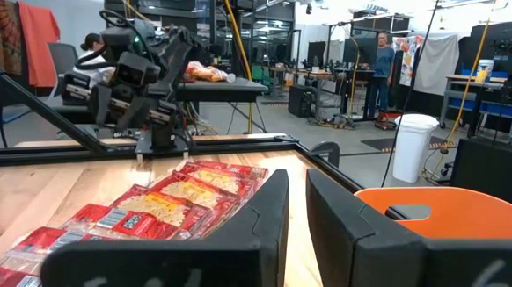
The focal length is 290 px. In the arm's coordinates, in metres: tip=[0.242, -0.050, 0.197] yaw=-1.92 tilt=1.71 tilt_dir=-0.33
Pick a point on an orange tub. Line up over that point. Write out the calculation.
Orange tub: pixel (459, 212)
Spot straight below the gripper: below the picture
Offset right in the picture ~ 0.229 m
Offset up in the picture ~ 0.219 m
Picture right, in the arm's axes = (cos(yaw), sin(yaw)) = (cos(-1.92), sin(-1.92)) = (-0.342, -0.940)
Picture up, in the arm's axes = (-sin(yaw), cos(yaw)) = (0.940, -0.342)
Move = offset right * picture right + offset up * picture up = 0.229 * (-0.342, -0.940) + 0.219 * (0.940, -0.342) = (0.128, -0.290) m
New position = tip + move = (0.242, -0.050) + (0.128, -0.290) = (0.370, -0.340) m
Length of the move = sqrt(0.128**2 + (-0.290)**2) = 0.317 m
Lined up before the move (within 0.02 m)? 0.317 >= 0.02, so no
